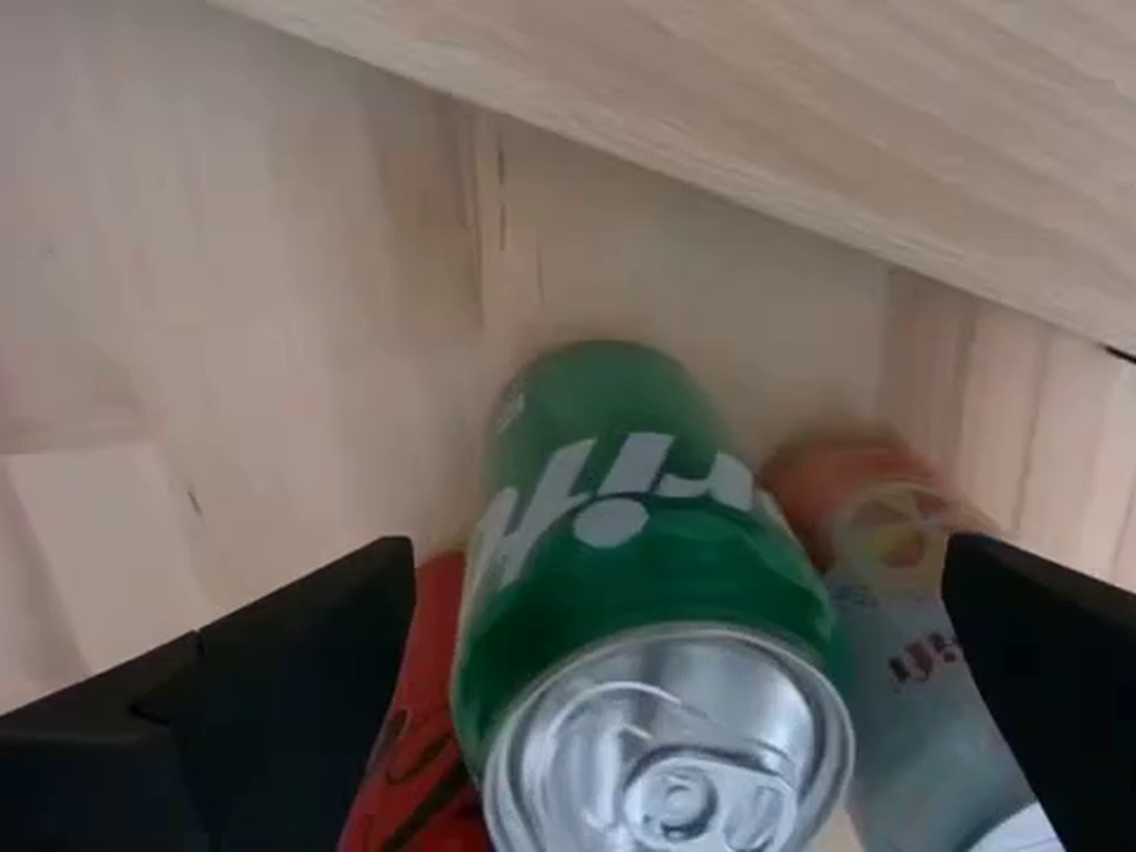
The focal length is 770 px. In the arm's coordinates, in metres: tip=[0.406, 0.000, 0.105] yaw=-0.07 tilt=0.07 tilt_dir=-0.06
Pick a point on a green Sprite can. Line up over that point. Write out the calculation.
Green Sprite can: at (635, 581)
Going straight down, the gripper lands at: (689, 560)
Error right in the picture ≈ -0.009 m
Error up in the picture ≈ -0.001 m
Picture right, in the arm's axes = (cos(yaw), sin(yaw)) = (cos(-0.07), sin(-0.07)) = (0.998, -0.070)
Picture up, in the arm's axes = (-sin(yaw), cos(yaw)) = (0.070, 0.998)
Move = error right × picture right + error up × picture up = -0.009 × (0.998, -0.070) + (-0.001) × (0.070, 0.998) = (-0.009, 0.000) m
Target = tip + move = (0.406, 0.000) + (-0.009, 0.000) = (0.397, 0.000) m
Distance to move = √((-0.009)² + 0.000²) = 0.009 m
Already lined up (within 0.02 m)? 0.009 < 0.02, so yes
